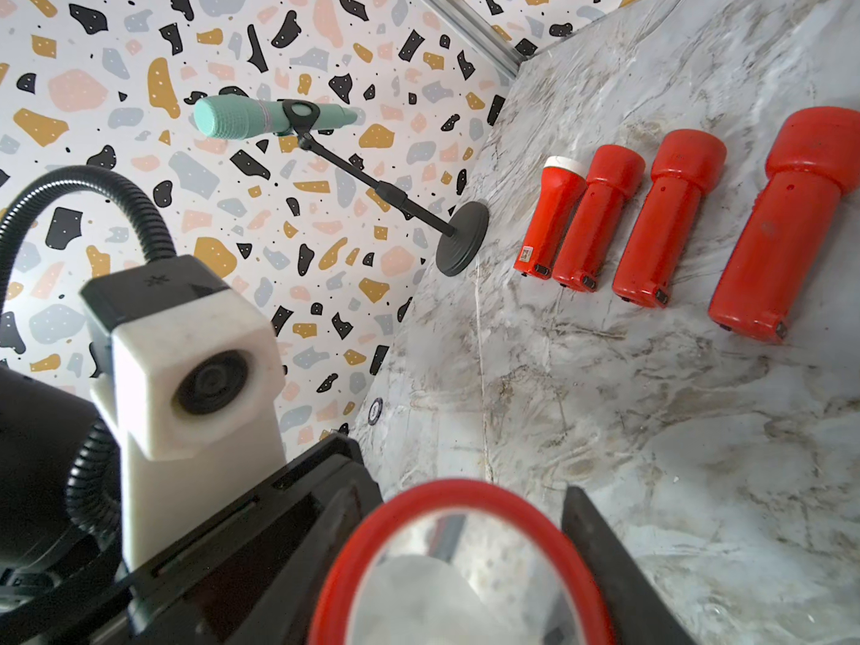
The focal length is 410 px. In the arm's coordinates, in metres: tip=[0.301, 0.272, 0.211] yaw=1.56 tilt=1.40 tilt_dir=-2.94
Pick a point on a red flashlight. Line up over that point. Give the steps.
Red flashlight: at (826, 143)
Spot straight below the gripper: (817, 634)
Error right in the image ≈ 0.124 m
Error up in the image ≈ 0.170 m
Image right, in the arm's axes = (cos(yaw), sin(yaw)) = (cos(1.56), sin(1.56)) = (0.011, 1.000)
Image up, in the arm's axes = (-sin(yaw), cos(yaw)) = (-1.000, 0.011)
Move = error right × image right + error up × image up = 0.124 × (0.011, 1.000) + 0.170 × (-1.000, 0.011) = (-0.169, 0.126) m
New position = tip + move = (0.301, 0.272) + (-0.169, 0.126) = (0.132, 0.398) m
Length of the move = √((-0.169)² + 0.126²) = 0.211 m
Already lined up (within 0.02 m)? 0.211 ≥ 0.02, so no
